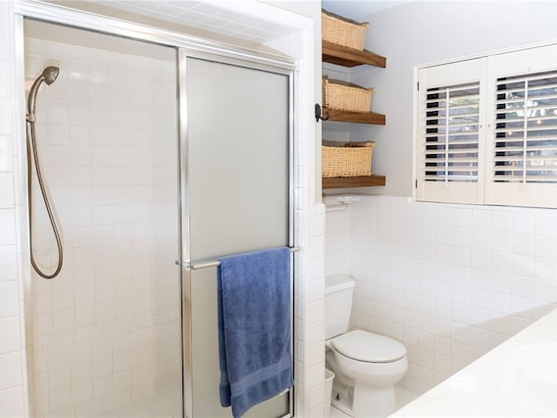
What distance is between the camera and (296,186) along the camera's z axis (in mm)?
2260

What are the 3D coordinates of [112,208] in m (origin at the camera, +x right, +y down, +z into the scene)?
(-0.93, 0.00, 2.60)

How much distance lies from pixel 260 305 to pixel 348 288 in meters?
0.91

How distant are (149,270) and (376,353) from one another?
1388 mm

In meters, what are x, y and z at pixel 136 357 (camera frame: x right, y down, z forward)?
(-0.82, 0.86, 2.70)

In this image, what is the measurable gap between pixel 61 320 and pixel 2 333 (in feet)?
3.46

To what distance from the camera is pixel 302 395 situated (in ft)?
7.62

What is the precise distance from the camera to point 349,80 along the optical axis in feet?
10.3

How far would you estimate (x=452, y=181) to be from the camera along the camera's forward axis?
264 cm

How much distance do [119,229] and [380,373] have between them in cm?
164

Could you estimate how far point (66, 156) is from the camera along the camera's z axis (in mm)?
2432

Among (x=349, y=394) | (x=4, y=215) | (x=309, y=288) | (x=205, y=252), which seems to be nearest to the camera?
(x=4, y=215)

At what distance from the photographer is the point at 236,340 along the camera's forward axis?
1.99 m

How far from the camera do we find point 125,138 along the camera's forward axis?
2623 millimetres

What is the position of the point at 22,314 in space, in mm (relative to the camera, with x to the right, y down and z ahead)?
(-818, 336, 1490)

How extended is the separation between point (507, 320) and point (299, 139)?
147cm

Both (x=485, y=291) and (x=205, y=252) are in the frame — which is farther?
(x=485, y=291)

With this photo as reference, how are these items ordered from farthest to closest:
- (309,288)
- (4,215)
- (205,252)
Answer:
(309,288) > (205,252) > (4,215)

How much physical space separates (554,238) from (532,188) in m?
0.27

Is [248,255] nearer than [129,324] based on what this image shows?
Yes

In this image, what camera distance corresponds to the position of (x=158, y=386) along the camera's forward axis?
2775mm

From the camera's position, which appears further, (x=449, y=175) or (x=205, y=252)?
(x=449, y=175)

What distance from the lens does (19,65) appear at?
4.79 ft
